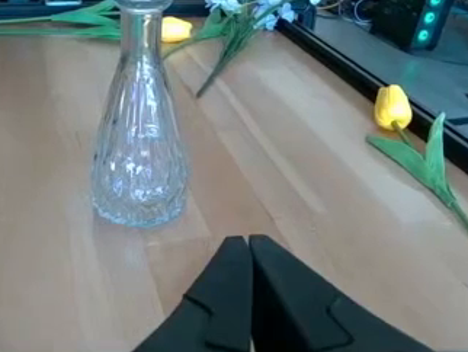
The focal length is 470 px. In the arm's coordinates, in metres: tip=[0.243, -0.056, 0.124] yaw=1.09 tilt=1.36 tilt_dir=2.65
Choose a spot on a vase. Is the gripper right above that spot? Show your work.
Vase: at (138, 111)
Spot straight below the gripper: below the image
Gap right in the image ~ -0.039 m
Gap up in the image ~ 0.177 m
Image right, in the arm's axes = (cos(yaw), sin(yaw)) = (cos(1.09), sin(1.09)) = (0.462, 0.887)
Image up, in the arm's axes = (-sin(yaw), cos(yaw)) = (-0.887, 0.462)
Move = gap right * image right + gap up * image up = -0.039 * (0.462, 0.887) + 0.177 * (-0.887, 0.462) = (-0.175, 0.047) m
Target = tip + move = (0.243, -0.056) + (-0.175, 0.047) = (0.068, -0.009) m
Length of the move = sqrt((-0.175)**2 + 0.047**2) = 0.181 m
Lined up (within 0.02 m)? 0.181 >= 0.02, so no
